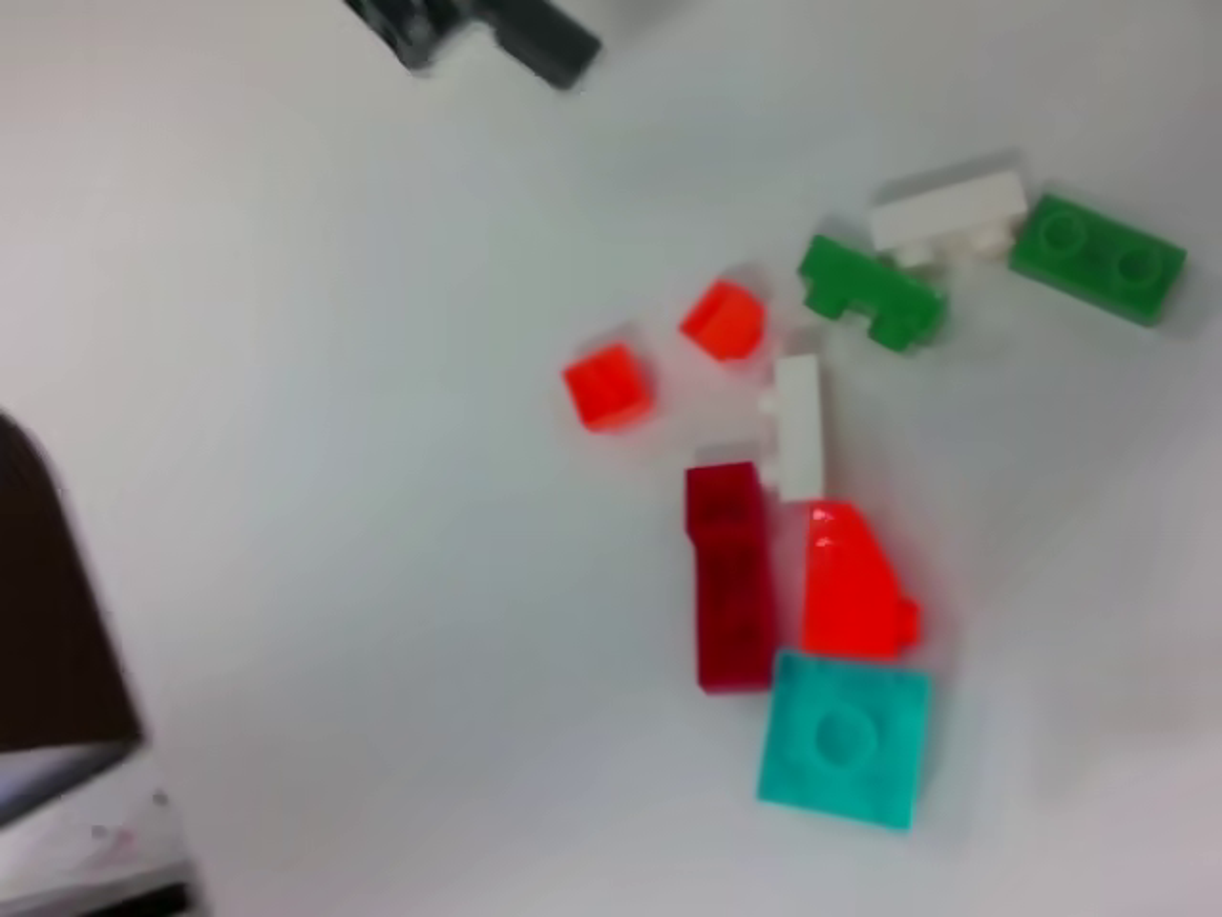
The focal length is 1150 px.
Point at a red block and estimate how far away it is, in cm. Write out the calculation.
Pixel: (860, 616)
Edges: (859, 657), (867, 525)
Size in the image = √((867 - 859)² + (657 - 525)²) = 132 px
Real size ≈ 2.7 cm
Depth = focal length · real size / size in the image = 1150 · 2.7 / 132 = 23.5 cm
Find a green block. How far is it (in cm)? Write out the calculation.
Pixel: (1121, 268)
Edges: (1025, 229), (1169, 289)
Size in the image = √((1169 - 1025)² + (289 - 229)²) = 156 px
Real size ≈ 3.0 cm
Depth = focal length · real size / size in the image = 1150 · 3.0 / 156 = 22.1 cm
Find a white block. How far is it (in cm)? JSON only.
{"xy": [974, 214], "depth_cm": 24.1}
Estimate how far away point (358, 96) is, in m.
0.295
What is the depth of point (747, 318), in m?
0.251
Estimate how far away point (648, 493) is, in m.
0.263
